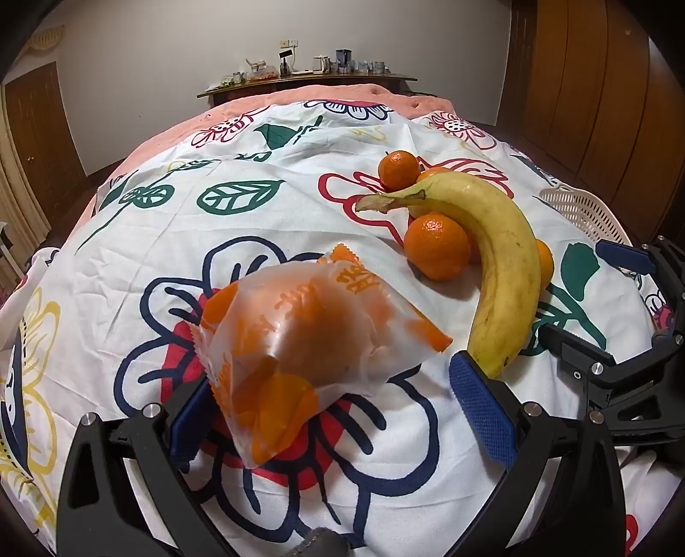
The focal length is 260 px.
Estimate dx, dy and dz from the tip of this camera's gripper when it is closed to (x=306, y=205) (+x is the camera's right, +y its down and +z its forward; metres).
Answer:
(-0.021, -0.083, 0.033)

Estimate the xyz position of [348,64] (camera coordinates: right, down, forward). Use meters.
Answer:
(0.081, -2.050, 1.868)

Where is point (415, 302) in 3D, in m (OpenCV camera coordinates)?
(0.036, 0.010, 0.123)

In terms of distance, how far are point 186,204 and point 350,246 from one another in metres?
0.12

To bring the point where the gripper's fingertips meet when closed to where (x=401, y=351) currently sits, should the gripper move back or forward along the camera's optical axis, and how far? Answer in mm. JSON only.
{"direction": "back", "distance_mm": 44}

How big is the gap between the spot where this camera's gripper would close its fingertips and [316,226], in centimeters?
7.1

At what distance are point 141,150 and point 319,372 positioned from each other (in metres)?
1.52

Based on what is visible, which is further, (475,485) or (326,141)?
(326,141)

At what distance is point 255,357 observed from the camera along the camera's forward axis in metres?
0.07

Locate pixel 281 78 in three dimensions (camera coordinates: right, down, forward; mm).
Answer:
(-541, -1880, 1876)

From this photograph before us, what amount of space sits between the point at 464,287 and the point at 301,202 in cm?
11.4

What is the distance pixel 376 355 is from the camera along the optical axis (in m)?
0.09

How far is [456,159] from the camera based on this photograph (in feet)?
0.84

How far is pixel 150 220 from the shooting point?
0.14m

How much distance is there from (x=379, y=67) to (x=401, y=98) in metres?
1.87

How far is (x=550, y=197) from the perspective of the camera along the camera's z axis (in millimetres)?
293

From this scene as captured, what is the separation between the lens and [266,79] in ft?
6.04

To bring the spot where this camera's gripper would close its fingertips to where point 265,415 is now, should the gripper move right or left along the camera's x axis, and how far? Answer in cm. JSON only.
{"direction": "left", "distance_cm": 2.2}

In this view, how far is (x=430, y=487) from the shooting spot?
0.07 meters

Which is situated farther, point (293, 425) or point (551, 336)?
point (551, 336)

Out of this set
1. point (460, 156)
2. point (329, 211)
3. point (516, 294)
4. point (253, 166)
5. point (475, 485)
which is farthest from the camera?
point (460, 156)

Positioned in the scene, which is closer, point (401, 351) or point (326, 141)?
point (401, 351)

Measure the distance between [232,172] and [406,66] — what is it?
3.03 metres

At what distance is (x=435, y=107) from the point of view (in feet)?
3.60

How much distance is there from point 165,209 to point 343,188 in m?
0.14

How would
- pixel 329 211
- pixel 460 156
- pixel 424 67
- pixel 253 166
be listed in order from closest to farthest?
pixel 329 211 → pixel 253 166 → pixel 460 156 → pixel 424 67

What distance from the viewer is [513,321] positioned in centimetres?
9.5
